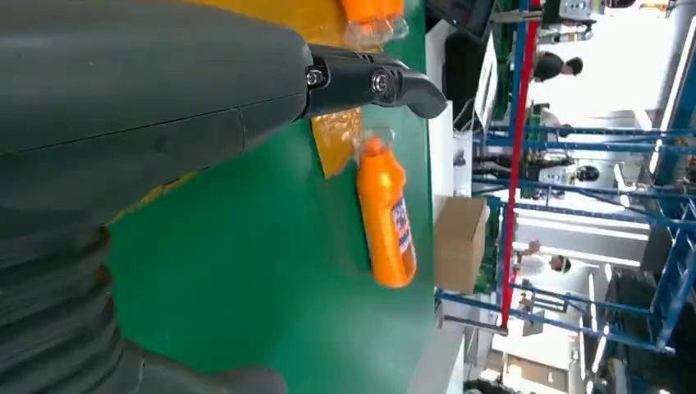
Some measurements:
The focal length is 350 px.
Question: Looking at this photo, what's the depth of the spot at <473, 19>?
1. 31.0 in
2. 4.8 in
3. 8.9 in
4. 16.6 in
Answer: 1

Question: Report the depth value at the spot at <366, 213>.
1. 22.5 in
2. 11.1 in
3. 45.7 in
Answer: 1

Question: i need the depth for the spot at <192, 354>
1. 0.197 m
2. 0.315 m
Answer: 2

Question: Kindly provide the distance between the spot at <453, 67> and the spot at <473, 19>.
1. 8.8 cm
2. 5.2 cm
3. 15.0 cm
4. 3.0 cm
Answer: 3

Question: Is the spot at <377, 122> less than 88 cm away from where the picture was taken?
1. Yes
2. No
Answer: 1

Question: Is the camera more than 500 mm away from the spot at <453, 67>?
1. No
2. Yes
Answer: 2

